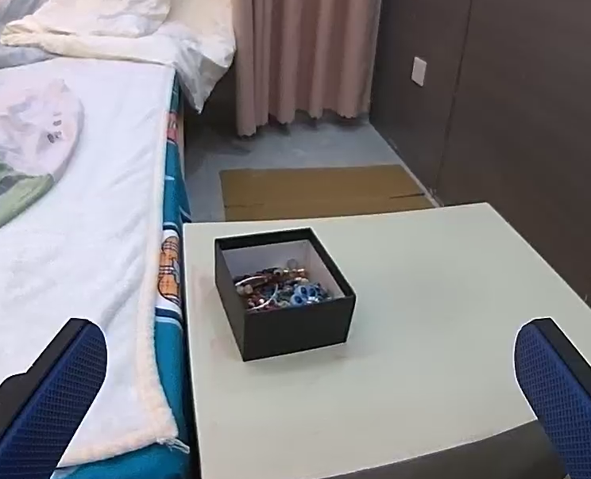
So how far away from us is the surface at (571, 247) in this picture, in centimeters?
Around 97.6 cm.

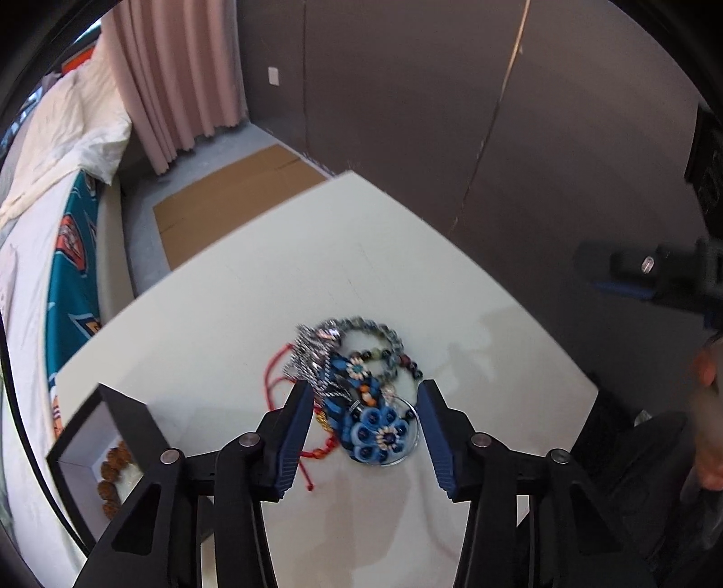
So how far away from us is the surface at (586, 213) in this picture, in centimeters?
Around 37.4 cm.

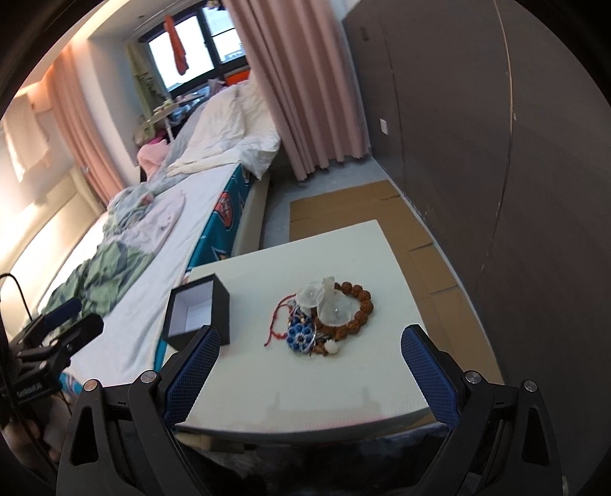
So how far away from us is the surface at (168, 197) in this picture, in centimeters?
Around 107.2 cm.

